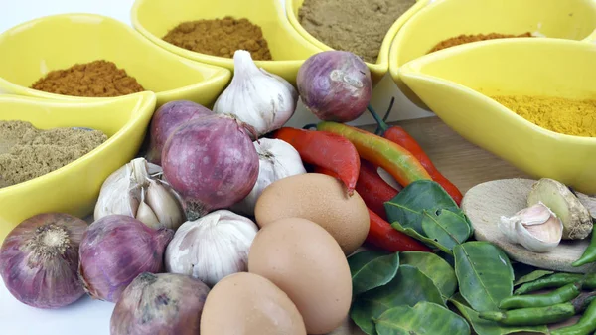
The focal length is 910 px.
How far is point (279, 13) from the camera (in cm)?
63.7
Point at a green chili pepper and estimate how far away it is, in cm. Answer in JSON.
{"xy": [380, 152], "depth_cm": 52.8}
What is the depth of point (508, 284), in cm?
44.7
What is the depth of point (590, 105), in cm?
54.0
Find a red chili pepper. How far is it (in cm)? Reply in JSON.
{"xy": [383, 227], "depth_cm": 48.8}
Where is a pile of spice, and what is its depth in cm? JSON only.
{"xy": [89, 81], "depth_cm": 59.6}
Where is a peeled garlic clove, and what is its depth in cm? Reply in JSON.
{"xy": [533, 229], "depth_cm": 46.0}
